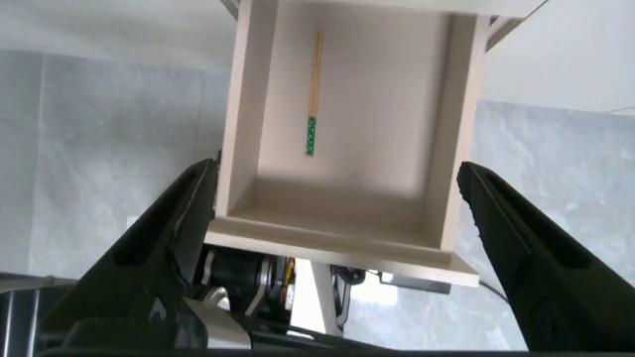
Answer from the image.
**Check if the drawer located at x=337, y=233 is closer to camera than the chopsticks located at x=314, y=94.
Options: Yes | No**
Yes

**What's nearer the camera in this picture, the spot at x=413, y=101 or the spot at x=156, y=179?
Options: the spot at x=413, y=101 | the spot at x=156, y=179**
the spot at x=413, y=101

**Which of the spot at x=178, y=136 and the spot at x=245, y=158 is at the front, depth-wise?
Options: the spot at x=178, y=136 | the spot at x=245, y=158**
the spot at x=245, y=158

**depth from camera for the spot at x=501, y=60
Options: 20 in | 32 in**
20 in

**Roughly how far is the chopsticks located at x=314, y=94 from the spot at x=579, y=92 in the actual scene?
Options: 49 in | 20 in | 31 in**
20 in

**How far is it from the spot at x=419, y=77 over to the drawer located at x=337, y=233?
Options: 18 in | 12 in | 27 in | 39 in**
12 in

